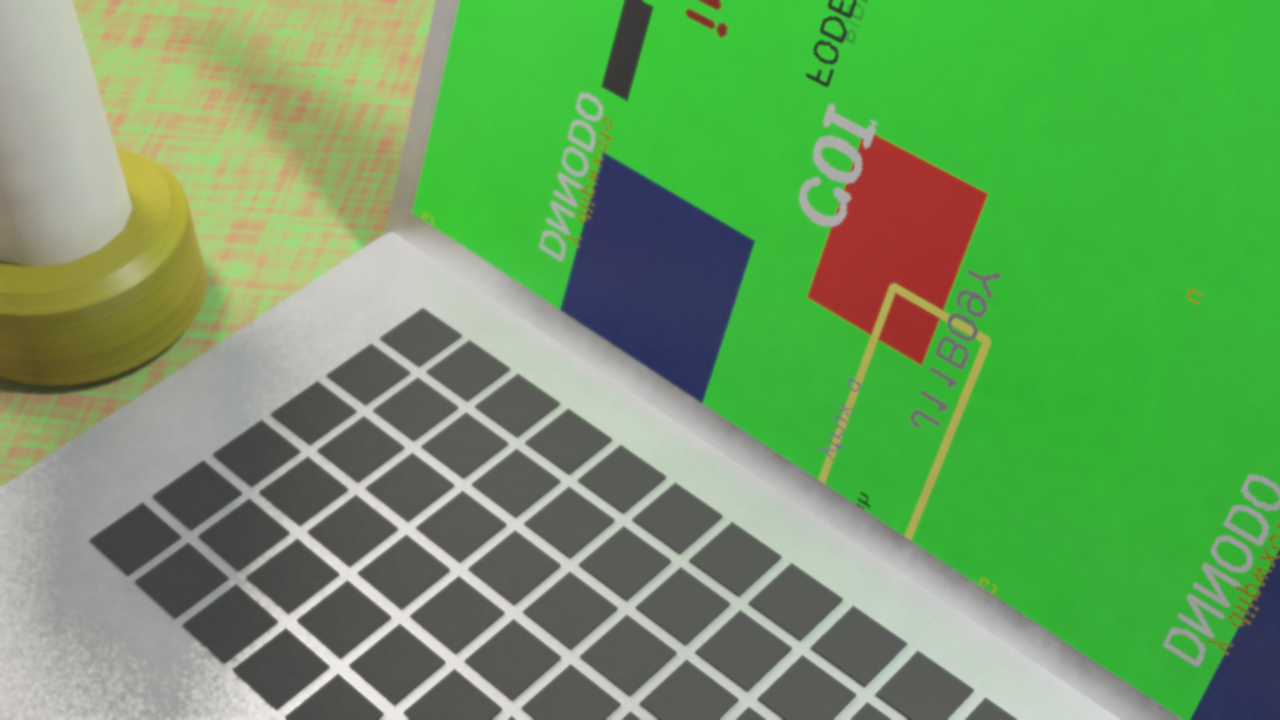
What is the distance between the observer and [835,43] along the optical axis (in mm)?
409

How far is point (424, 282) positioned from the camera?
50.4 centimetres

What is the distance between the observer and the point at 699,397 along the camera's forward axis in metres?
0.46

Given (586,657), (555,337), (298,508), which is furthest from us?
(555,337)

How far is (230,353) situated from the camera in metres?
0.48

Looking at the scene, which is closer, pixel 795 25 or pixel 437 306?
pixel 795 25

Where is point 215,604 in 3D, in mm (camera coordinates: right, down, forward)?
(-102, 58, 425)

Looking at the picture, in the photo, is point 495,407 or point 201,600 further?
point 495,407

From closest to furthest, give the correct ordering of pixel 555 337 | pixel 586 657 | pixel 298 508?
pixel 586 657 → pixel 298 508 → pixel 555 337

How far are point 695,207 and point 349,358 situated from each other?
10.7 cm

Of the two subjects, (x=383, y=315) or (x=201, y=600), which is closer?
(x=201, y=600)

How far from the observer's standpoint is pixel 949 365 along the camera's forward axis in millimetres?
408

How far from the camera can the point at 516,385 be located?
1.553ft

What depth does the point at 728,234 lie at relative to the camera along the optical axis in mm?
440

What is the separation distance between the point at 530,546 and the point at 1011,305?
130 mm

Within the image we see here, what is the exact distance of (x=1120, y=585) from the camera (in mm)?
392

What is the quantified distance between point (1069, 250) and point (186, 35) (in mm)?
348

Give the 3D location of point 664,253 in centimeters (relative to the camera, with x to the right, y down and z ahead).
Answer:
(0.6, -2.7, 45.5)

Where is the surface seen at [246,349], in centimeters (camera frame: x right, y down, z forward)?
(-10.8, -0.3, 48.6)

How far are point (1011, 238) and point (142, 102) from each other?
12.50 inches

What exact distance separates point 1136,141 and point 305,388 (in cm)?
22.7

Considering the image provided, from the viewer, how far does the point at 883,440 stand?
1.390 ft

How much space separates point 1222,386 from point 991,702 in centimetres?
9.0
